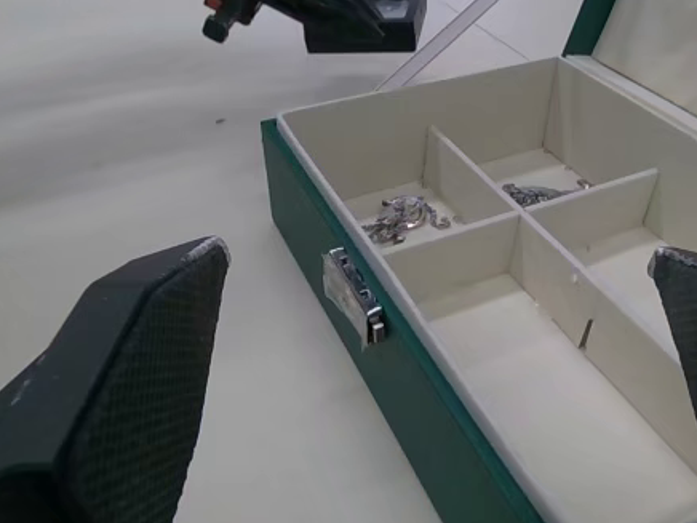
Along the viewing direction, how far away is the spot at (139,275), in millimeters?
77 mm
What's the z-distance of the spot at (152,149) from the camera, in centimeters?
37.3 cm
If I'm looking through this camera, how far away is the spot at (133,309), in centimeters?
7.1 cm
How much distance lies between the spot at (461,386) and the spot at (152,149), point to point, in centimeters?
27.0 cm
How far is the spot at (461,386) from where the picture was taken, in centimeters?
16.8 cm
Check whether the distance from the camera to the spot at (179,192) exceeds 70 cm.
no
